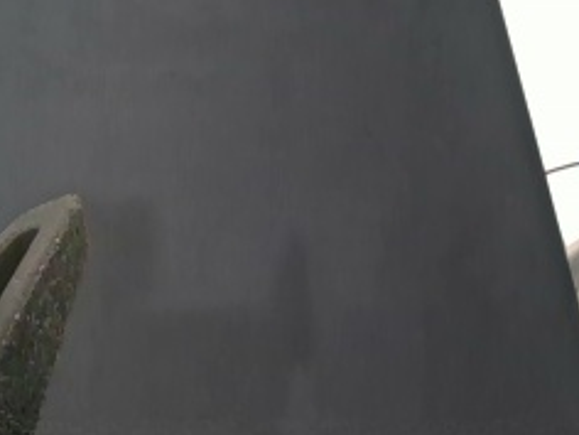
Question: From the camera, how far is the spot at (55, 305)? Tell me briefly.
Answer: Roughly 11.0 centimeters from the viewpoint.

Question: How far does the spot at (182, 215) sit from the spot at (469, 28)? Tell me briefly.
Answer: roughly 22.7 centimeters

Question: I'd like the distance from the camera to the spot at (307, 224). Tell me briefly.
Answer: Roughly 40.3 centimeters from the viewpoint.

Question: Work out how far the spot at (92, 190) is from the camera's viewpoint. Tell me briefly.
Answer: Around 37.7 centimeters.

